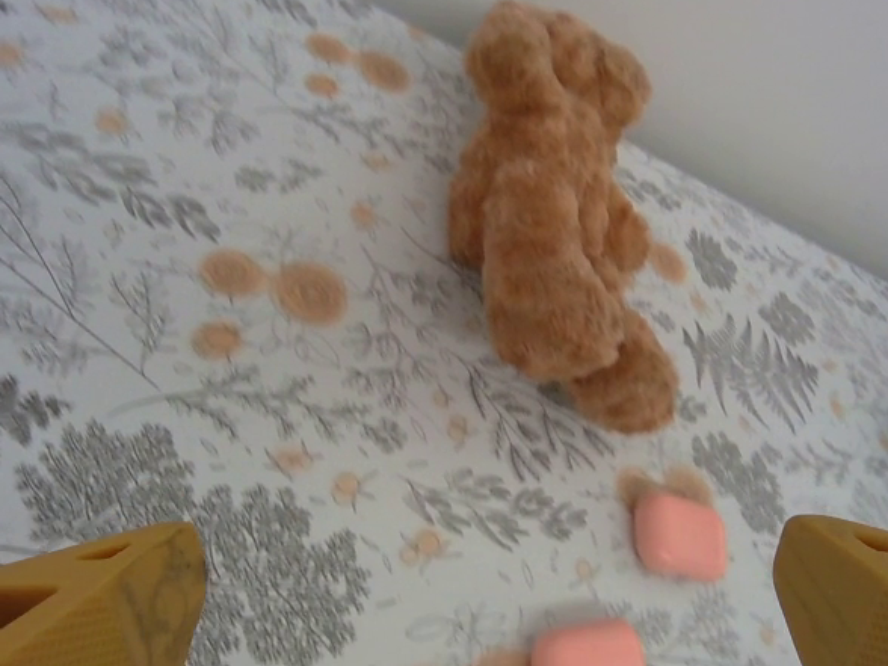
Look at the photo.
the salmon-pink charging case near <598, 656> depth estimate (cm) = 27.6
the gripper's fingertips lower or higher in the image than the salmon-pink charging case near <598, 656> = higher
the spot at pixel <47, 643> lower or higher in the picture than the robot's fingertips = lower
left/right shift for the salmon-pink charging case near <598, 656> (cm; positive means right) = 5.4
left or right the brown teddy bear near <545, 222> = right
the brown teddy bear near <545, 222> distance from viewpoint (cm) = 29.7
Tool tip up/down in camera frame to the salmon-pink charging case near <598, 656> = down
